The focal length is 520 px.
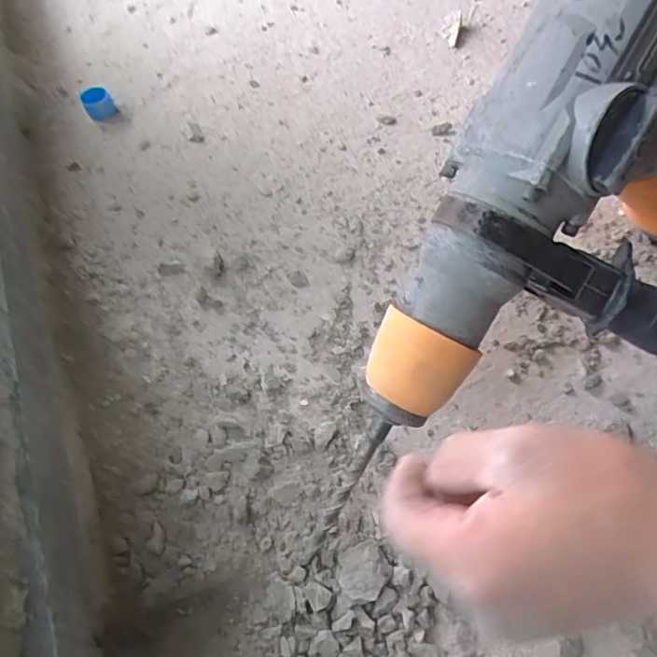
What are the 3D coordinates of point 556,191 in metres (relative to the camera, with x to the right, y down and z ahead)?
(0.110, -0.066, 0.253)

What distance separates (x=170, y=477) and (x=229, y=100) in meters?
0.371

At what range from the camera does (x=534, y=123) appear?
0.810 ft

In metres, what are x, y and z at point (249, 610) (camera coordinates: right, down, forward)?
(-0.049, 0.174, 0.323)

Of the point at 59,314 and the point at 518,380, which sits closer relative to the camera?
the point at 518,380

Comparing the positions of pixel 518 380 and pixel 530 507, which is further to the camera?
pixel 518 380

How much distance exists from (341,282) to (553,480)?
254 mm

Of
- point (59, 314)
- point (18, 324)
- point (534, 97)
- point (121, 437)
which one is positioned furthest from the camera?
point (59, 314)

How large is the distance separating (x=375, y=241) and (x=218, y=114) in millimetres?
222

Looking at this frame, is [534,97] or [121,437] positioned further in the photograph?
[121,437]

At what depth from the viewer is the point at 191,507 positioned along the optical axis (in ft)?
1.110

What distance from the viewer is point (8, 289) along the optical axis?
1.123 ft

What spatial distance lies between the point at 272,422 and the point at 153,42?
46.5 cm

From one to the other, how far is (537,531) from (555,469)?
0.023m

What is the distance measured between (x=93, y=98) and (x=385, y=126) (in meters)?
0.294

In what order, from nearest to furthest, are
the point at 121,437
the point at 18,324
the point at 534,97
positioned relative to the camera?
1. the point at 534,97
2. the point at 18,324
3. the point at 121,437

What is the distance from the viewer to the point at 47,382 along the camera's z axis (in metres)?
0.345

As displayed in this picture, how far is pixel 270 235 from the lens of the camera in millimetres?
442

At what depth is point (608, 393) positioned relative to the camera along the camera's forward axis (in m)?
0.359

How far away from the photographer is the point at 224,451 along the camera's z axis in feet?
1.150

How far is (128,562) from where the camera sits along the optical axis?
0.324m

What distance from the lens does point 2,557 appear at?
25.7 cm

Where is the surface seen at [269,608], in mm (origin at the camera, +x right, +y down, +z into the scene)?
(-36, 169, 316)
